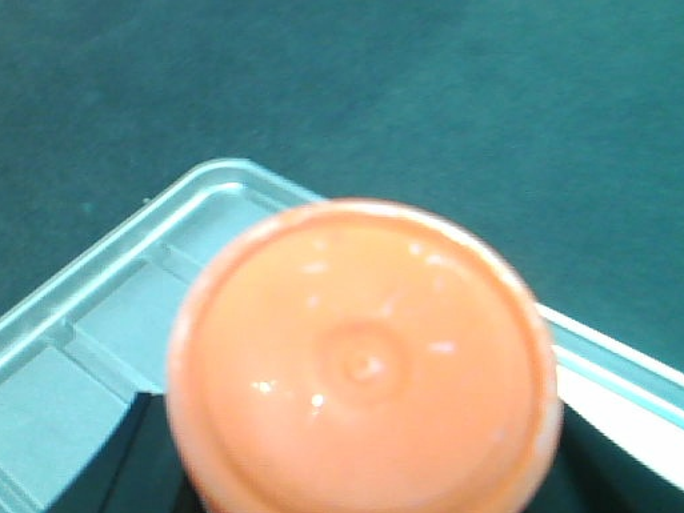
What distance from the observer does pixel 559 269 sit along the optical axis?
235 mm

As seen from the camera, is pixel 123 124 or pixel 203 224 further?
pixel 123 124

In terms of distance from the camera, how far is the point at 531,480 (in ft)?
0.233

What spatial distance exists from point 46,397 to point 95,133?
13.9 centimetres

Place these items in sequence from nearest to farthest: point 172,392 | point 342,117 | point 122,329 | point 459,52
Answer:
point 172,392 → point 122,329 → point 342,117 → point 459,52

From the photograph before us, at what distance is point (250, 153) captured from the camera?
0.283m

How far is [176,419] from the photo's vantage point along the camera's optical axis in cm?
7.3

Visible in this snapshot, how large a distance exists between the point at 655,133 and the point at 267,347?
0.253m

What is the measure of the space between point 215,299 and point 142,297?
0.527 ft

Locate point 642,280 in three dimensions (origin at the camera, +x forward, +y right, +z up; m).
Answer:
(0.230, 0.105, -0.008)

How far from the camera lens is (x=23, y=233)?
0.259m

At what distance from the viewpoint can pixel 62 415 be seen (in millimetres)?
202

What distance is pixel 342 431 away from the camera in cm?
7.3

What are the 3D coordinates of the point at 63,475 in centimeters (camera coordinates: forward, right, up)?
(18.8, -8.1, -6.3)

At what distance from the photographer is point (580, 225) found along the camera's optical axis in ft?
0.811

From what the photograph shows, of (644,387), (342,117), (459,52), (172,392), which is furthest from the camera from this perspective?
(459,52)

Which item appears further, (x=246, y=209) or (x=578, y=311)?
(x=246, y=209)

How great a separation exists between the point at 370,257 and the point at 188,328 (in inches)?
0.97

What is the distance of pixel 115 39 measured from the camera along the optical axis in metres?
0.353

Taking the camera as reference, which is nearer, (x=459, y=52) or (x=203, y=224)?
(x=203, y=224)

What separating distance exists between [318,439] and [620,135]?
9.81 inches

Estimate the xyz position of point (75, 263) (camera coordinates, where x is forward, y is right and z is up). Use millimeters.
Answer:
(239, -98, -2)

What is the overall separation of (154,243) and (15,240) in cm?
5.7
